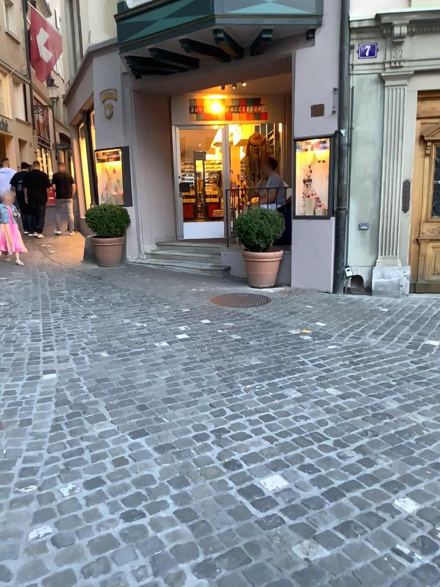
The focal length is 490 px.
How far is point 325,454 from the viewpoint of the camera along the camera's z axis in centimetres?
244

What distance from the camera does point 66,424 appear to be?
8.99 feet

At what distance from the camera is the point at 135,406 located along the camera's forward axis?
2.98 metres

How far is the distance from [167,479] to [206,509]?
283 mm

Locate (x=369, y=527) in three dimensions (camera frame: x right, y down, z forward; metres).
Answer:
(0.58, 0.93, 1.89)

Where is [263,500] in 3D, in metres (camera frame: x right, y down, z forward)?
(0.19, 0.90, 2.06)

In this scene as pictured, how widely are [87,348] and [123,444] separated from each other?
64.8 inches

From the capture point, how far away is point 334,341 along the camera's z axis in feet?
14.2

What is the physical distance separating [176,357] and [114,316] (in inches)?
54.2

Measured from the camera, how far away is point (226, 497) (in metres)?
2.07

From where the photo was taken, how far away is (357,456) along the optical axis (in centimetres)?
242

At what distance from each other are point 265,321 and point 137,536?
3274 mm

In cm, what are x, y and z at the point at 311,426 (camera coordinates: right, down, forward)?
(52, 78, 273)

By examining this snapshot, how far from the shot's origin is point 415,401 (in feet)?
10.1

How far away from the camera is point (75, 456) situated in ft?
7.89

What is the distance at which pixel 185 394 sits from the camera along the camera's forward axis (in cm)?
316

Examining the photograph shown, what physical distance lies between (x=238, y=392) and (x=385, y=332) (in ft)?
6.66

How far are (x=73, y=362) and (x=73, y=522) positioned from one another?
6.25 ft
